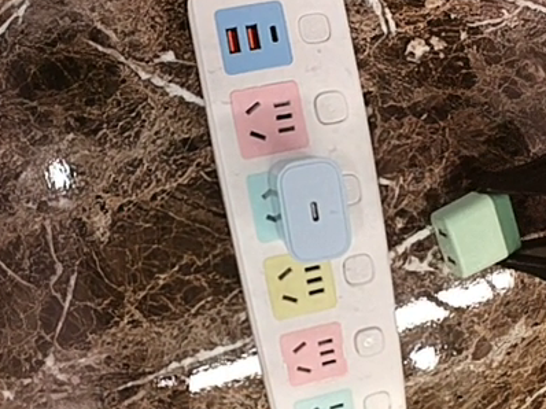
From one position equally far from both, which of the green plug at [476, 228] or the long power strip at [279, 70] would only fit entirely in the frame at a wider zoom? the long power strip
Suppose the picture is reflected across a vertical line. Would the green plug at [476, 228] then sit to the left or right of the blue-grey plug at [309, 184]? left
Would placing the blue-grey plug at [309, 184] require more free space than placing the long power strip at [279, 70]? no
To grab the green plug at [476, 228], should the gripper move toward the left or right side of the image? right
